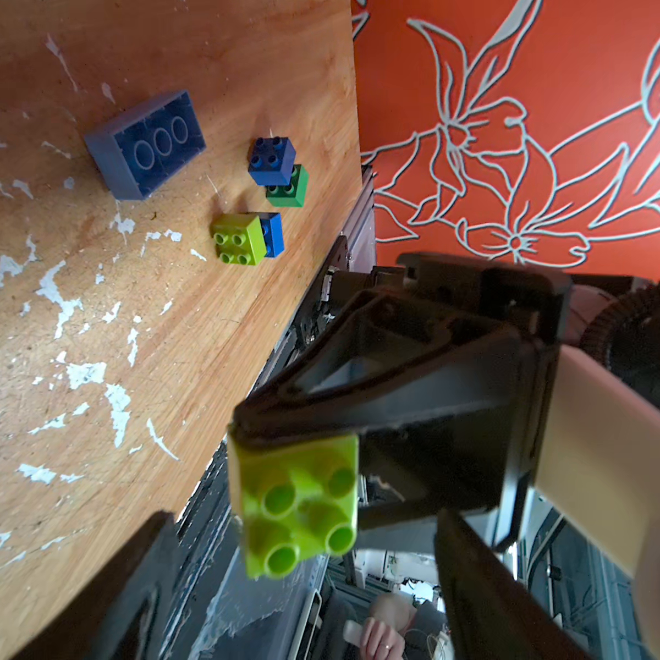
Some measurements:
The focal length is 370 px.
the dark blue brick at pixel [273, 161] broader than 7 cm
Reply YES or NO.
NO
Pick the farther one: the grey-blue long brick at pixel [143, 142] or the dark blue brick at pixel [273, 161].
the dark blue brick
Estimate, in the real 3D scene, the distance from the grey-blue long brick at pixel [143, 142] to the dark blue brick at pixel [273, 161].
approximately 5.4 in
